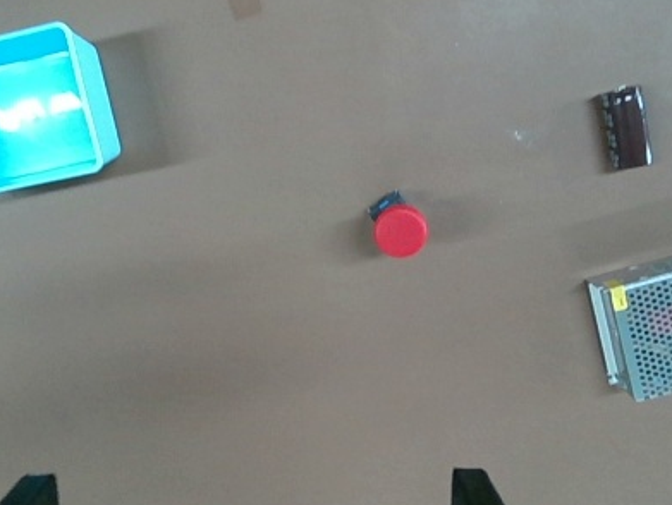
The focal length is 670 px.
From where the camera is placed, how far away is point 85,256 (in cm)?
56.2

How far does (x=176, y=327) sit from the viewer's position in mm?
575

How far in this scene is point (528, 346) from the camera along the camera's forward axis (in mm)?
581

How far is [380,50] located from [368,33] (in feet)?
0.054

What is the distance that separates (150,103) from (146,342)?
0.675ft

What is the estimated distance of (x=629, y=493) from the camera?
0.610 m

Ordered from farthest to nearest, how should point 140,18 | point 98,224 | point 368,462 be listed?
1. point 368,462
2. point 98,224
3. point 140,18

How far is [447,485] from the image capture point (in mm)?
608

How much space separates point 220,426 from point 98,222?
21.0cm

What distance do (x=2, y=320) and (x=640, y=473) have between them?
58.0cm

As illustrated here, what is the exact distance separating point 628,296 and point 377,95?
254 millimetres

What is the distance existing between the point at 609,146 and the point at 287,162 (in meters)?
0.259

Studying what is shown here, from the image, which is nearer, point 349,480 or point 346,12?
point 346,12

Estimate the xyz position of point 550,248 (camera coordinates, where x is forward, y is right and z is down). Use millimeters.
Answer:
(564, 178, -4)

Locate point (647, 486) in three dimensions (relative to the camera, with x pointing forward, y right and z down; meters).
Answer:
(0.608, 0.276, 0.208)

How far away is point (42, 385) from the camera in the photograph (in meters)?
0.586

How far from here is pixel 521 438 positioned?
59.9 centimetres

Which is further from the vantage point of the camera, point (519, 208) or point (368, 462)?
point (368, 462)

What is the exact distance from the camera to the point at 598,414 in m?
0.594

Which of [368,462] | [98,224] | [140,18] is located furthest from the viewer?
[368,462]

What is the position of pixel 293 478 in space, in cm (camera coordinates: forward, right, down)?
(60.6, -3.9, 20.4)

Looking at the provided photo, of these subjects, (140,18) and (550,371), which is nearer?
(140,18)

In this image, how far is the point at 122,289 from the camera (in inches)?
22.35
